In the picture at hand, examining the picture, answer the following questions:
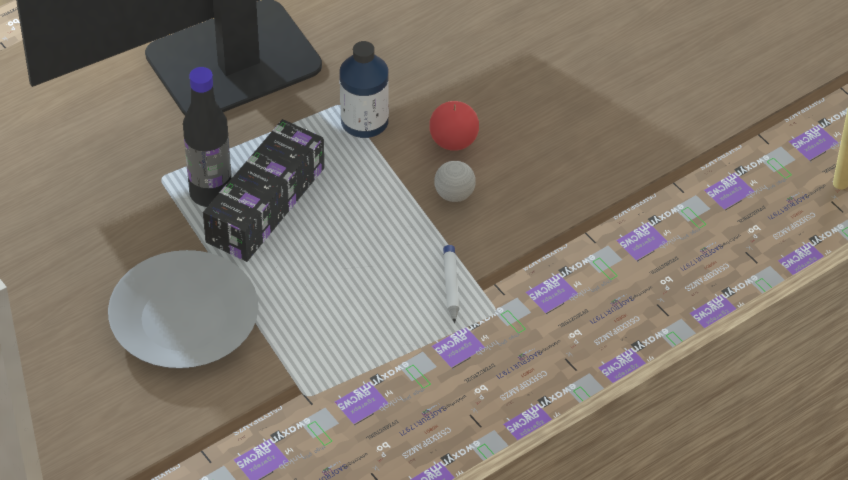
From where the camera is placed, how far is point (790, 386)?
10.853 feet

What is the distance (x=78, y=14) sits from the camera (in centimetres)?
343.7

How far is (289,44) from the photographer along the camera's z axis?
12.065 feet

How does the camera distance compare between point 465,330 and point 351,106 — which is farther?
point 465,330

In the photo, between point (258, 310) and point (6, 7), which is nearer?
point (258, 310)

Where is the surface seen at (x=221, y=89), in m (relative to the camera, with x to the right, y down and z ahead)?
(-0.288, -0.214, 3.619)

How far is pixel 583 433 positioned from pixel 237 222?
2.037 ft

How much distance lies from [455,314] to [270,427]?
3.006ft

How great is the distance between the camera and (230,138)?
3572mm

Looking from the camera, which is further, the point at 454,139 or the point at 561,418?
the point at 454,139

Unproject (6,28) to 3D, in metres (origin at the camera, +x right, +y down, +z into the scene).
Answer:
(-0.787, -0.399, 4.787)

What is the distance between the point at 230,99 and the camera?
360.7 cm

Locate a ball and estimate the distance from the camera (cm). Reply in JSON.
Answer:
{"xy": [454, 181], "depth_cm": 345.8}

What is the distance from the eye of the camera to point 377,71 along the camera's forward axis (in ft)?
11.480

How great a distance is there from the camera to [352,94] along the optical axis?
3511 millimetres

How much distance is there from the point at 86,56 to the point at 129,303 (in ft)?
1.218

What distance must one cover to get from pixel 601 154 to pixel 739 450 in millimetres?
482

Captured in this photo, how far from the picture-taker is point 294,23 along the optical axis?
145.86 inches

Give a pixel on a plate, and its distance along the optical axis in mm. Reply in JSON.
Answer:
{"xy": [183, 309], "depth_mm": 3370}
